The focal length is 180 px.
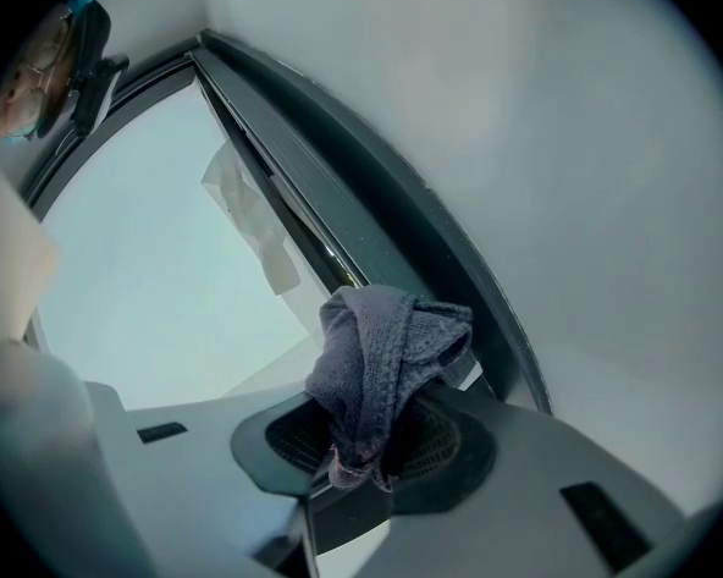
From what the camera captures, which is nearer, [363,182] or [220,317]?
[363,182]

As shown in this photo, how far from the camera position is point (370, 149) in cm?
10.2

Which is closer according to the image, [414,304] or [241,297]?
[414,304]

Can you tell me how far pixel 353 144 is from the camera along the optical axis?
0.352 feet

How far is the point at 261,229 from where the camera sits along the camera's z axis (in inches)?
8.39

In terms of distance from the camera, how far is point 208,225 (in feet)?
0.82

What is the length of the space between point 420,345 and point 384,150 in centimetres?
11.9

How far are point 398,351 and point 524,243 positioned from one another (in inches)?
3.32

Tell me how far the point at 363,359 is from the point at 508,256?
96mm

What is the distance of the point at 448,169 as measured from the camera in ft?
0.28

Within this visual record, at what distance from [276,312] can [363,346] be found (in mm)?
232

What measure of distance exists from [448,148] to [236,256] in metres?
0.30

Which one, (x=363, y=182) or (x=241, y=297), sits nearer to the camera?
(x=363, y=182)

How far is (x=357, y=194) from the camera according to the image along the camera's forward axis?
0.12m

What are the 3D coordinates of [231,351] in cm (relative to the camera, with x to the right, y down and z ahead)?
(-20.7, 9.8, 25.3)

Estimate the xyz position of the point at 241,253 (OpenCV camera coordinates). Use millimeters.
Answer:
(-190, -55, 261)

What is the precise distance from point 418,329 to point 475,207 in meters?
0.07

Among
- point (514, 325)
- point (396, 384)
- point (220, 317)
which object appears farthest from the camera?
point (220, 317)

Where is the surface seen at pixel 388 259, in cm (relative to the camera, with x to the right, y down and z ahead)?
(1.8, -1.9, 11.8)

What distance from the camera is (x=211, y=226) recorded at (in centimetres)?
25.1

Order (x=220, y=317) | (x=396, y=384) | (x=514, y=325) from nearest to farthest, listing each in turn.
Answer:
(x=396, y=384) → (x=514, y=325) → (x=220, y=317)

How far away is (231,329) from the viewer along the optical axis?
0.25 metres

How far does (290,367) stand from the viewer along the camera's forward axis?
0.27m
